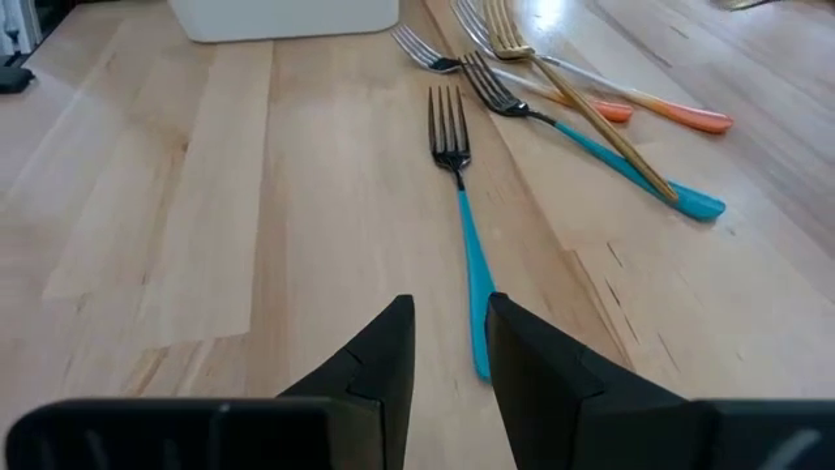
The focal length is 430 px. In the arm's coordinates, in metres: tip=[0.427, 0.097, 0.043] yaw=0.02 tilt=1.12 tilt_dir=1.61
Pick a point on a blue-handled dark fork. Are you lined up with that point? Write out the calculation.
Blue-handled dark fork: at (448, 132)
Where the gripper would land if lowered straight down: (452, 398)
Gap right in the image ≈ 0.006 m
Gap up in the image ≈ 0.159 m
Image right, in the arm's axes = (cos(yaw), sin(yaw)) = (cos(0.02), sin(0.02)) = (1.000, 0.020)
Image up, in the arm's axes = (-sin(yaw), cos(yaw)) = (-0.020, 1.000)
Move = gap right · image right + gap up · image up = 0.006 · (1.000, 0.020) + 0.159 · (-0.020, 1.000) = (0.003, 0.159) m
New position = tip + move = (0.427, 0.097) + (0.003, 0.159) = (0.430, 0.256) m
Length of the move = √(0.003² + 0.159²) = 0.159 m
Lined up (within 0.02 m)? 0.159 ≥ 0.02, so no
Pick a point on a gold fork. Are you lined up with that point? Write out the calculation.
Gold fork: at (512, 50)
Where the gripper would land if lowered straight down: (452, 398)
Gap right in the image ≈ 0.058 m
Gap up in the image ≈ 0.255 m
Image right, in the arm's axes = (cos(yaw), sin(yaw)) = (cos(0.02), sin(0.02)) = (1.000, 0.020)
Image up, in the arm's axes = (-sin(yaw), cos(yaw)) = (-0.020, 1.000)
Move = gap right · image right + gap up · image up = 0.058 · (1.000, 0.020) + 0.255 · (-0.020, 1.000) = (0.053, 0.256) m
New position = tip + move = (0.427, 0.097) + (0.053, 0.256) = (0.480, 0.353) m
Length of the move = √(0.053² + 0.256²) = 0.261 m
Lined up (within 0.02 m)? 0.261 ≥ 0.02, so no
